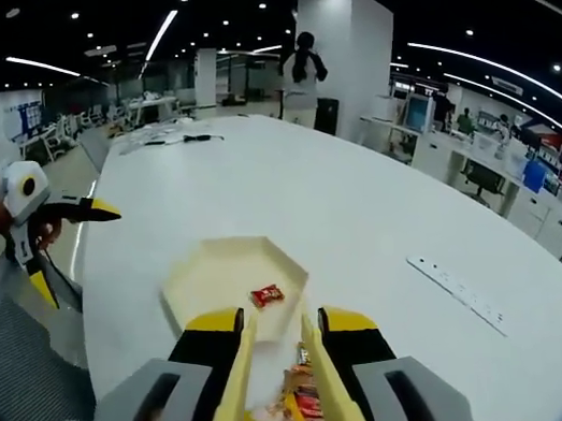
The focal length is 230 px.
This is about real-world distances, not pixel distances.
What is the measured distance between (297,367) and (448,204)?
2.352ft

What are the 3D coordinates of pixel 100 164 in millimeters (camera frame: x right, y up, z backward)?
(-799, 201, -755)

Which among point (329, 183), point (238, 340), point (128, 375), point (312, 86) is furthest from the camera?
point (312, 86)

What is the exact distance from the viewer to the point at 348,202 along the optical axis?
59.0 centimetres

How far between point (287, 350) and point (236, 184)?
0.486 m

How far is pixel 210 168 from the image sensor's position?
73.8cm

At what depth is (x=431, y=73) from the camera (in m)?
4.208

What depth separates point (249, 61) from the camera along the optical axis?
523.3 cm

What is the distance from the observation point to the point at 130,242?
0.400 metres

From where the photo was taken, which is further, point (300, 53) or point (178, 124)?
point (300, 53)

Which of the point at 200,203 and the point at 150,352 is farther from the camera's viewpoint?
the point at 200,203

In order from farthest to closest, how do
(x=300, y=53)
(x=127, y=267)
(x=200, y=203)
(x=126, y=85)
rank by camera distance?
(x=126, y=85) → (x=300, y=53) → (x=200, y=203) → (x=127, y=267)

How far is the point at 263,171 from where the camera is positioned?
73.1 cm

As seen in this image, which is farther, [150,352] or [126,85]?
[126,85]

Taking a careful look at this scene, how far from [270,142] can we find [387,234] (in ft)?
2.426

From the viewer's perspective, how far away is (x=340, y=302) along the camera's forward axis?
32.3 cm

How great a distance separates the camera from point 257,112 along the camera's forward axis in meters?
5.050

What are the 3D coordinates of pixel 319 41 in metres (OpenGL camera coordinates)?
(0.512, 2.257, -2.378)

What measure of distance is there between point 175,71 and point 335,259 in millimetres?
6617

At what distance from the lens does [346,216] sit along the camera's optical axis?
0.531 m

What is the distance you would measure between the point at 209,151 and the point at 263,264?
0.674 m

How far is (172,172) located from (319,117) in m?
2.316

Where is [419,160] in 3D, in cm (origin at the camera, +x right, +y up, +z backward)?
(139.7, 50.3, -194.5)
